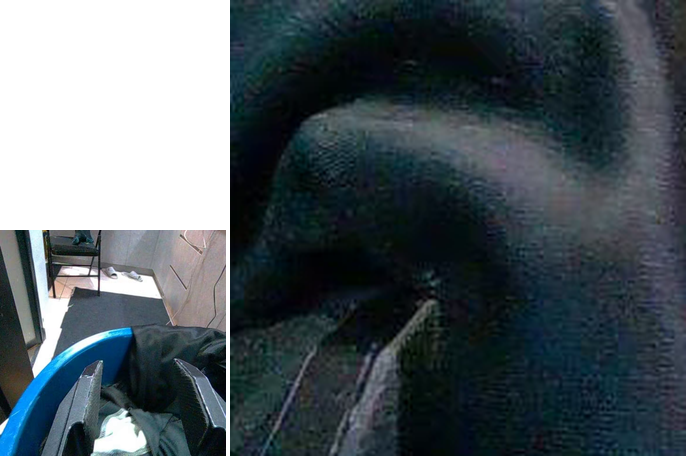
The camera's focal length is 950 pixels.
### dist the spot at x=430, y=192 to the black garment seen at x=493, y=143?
0.9 cm

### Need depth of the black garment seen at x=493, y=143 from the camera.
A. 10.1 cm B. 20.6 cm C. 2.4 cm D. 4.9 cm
A.

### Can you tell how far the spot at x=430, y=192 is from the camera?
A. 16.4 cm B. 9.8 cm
B.

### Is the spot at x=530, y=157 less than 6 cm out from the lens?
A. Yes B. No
B.

